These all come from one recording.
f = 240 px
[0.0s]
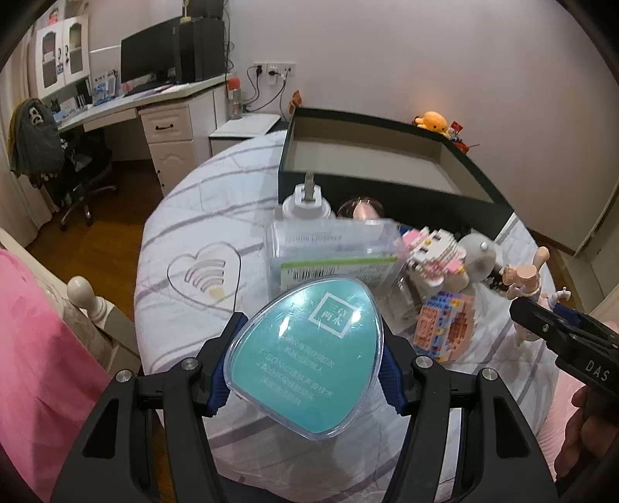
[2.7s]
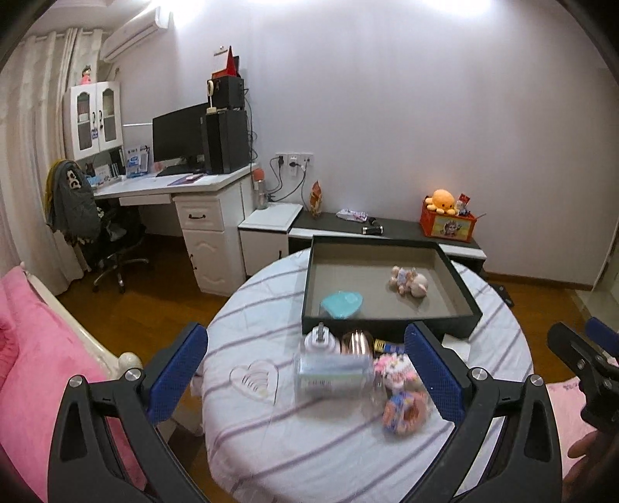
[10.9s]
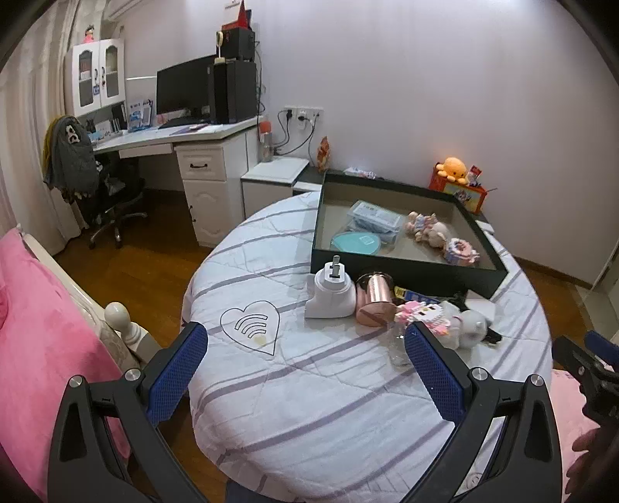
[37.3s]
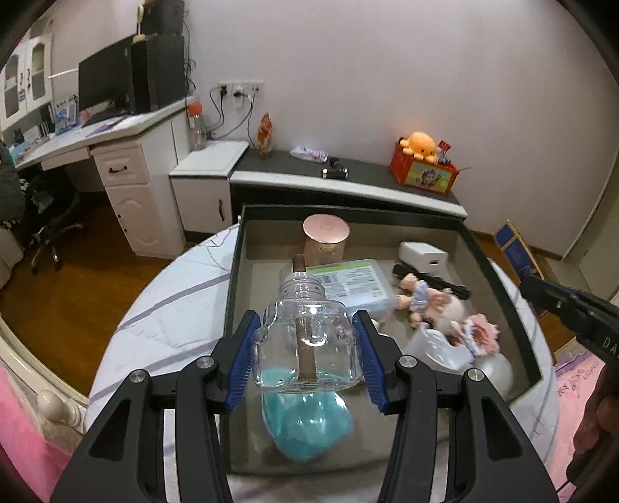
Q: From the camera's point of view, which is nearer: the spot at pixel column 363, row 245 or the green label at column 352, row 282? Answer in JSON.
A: {"estimate": "green label at column 352, row 282"}
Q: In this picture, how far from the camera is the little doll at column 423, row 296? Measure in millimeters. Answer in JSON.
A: {"estimate_mm": 205}
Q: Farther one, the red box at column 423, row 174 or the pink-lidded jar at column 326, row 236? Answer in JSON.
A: {"estimate": "red box"}
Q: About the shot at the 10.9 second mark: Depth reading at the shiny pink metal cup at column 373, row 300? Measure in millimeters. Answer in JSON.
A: {"estimate_mm": 230}
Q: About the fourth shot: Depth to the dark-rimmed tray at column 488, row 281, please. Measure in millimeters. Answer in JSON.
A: {"estimate_mm": 217}
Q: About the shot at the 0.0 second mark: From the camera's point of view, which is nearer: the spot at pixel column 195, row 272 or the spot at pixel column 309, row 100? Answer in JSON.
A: {"estimate": "spot at pixel column 195, row 272"}
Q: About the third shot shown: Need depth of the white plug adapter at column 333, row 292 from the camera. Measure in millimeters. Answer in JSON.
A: {"estimate_mm": 232}
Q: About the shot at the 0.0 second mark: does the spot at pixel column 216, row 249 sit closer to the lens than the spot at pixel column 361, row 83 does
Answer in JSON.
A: {"estimate": true}
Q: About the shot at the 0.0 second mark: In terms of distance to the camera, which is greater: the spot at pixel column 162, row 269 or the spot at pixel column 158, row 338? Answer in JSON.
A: {"estimate": "spot at pixel column 162, row 269"}
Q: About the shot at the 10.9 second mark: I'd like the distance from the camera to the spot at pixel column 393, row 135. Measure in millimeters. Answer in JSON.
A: {"estimate_mm": 1234}
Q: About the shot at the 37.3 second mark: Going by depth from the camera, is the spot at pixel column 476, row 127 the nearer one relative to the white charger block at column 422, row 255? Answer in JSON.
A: {"estimate": false}
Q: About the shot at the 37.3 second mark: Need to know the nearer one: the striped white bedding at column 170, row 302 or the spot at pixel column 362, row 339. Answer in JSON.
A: {"estimate": "spot at pixel column 362, row 339"}
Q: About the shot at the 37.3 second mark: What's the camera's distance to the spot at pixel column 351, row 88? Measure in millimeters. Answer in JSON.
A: {"estimate_mm": 957}
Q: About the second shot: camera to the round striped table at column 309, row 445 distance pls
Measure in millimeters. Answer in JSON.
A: {"estimate_mm": 196}
